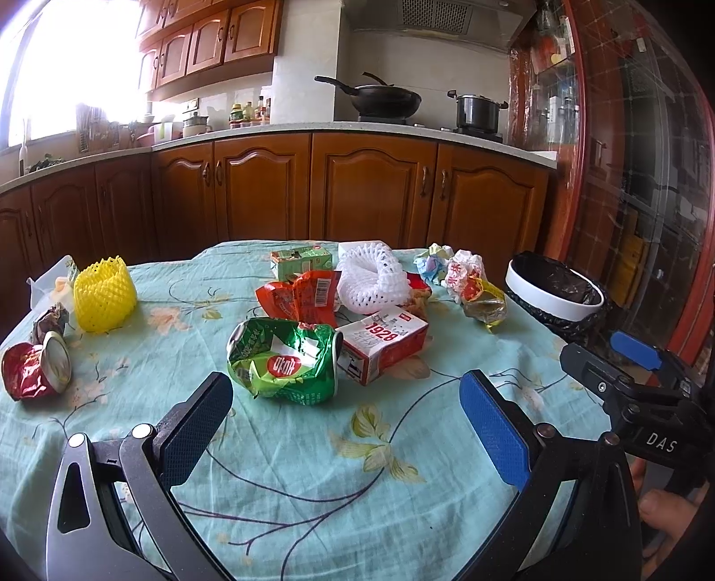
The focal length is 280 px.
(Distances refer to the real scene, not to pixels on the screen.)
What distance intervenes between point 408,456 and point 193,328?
0.248 m

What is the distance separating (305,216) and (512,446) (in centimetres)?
105.9

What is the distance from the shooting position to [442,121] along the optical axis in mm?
1206

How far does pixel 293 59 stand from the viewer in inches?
38.50

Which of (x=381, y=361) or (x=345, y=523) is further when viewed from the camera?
(x=381, y=361)

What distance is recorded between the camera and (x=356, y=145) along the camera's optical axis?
87.8 centimetres

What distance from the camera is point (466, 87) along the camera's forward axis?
3.516 feet

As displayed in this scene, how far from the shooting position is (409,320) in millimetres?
262

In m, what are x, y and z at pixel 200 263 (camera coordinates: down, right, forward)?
(-0.051, -0.248, 0.430)

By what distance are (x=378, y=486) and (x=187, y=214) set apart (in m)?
1.372

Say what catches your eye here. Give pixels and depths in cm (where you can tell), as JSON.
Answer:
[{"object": "crushed green can", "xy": [281, 362], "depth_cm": 19.6}, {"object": "red wrapper", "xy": [304, 299], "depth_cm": 26.2}, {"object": "light blue floral cloth", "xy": [312, 469], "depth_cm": 14.7}, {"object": "yellow foam net", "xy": [104, 293]}, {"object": "wok", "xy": [384, 101], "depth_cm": 93.2}, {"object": "glass-fronted red cabinet", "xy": [647, 156]}]

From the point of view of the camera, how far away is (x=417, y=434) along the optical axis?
0.174 meters

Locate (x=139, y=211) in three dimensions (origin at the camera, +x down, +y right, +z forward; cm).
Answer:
(-41.5, -103.9, 107.2)

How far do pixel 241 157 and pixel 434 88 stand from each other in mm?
1067

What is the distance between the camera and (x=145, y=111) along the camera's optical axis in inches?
53.18

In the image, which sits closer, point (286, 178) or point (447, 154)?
point (447, 154)

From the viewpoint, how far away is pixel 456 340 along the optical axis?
0.904 feet

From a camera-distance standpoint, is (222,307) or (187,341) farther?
(222,307)
